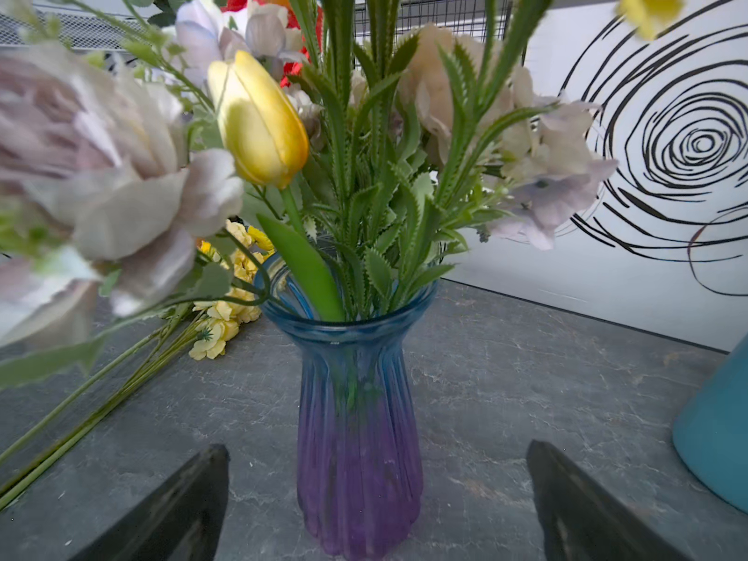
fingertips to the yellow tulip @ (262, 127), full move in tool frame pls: Left: 4.4 cm, up: 8.3 cm, forward: 6.4 cm.
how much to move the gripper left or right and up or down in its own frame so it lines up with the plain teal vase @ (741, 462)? Right: 29.6 cm, down: 15.2 cm.
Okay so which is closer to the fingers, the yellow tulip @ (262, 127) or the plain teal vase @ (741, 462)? The yellow tulip.
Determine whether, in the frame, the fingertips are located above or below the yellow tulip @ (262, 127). Below.
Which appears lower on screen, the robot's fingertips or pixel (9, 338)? The robot's fingertips.
